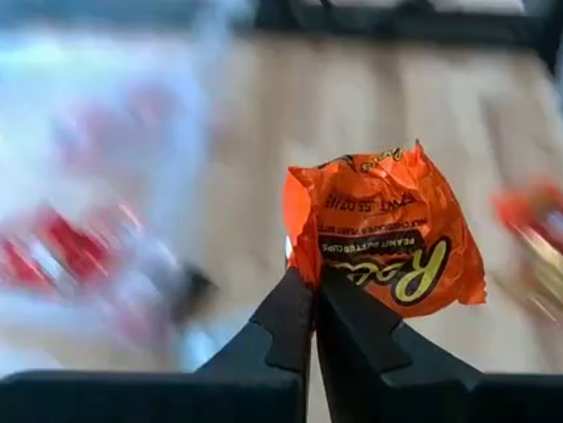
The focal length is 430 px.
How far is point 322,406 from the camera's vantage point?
0.315 metres

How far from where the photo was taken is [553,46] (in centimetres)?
53.3

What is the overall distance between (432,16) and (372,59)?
0.334ft

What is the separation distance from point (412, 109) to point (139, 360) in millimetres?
387

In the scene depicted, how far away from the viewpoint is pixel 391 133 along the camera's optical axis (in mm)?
471

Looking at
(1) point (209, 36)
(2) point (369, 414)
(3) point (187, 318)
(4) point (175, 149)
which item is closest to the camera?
(2) point (369, 414)

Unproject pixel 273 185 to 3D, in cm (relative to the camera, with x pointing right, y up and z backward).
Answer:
(-0.8, 2.6, -42.9)

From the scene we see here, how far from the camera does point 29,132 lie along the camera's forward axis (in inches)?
18.33

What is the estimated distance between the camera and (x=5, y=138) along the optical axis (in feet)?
1.505

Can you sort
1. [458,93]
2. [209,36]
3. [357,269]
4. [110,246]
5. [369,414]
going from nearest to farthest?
1. [369,414]
2. [357,269]
3. [110,246]
4. [458,93]
5. [209,36]

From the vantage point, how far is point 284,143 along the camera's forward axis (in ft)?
1.512

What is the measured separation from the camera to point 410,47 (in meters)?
0.557

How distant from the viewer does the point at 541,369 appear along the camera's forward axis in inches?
13.02

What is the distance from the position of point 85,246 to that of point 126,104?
191mm

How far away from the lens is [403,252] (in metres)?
0.112

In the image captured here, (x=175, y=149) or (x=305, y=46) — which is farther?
(x=305, y=46)

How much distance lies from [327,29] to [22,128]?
396mm

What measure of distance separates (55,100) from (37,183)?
0.123 metres

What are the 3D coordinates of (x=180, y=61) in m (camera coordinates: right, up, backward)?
(-0.128, 0.191, -0.538)

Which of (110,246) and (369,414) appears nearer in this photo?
(369,414)

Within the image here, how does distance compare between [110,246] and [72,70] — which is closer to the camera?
[110,246]

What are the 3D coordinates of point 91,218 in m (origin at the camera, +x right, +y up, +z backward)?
(-0.181, -0.007, -0.403)

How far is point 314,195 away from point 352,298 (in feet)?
0.102
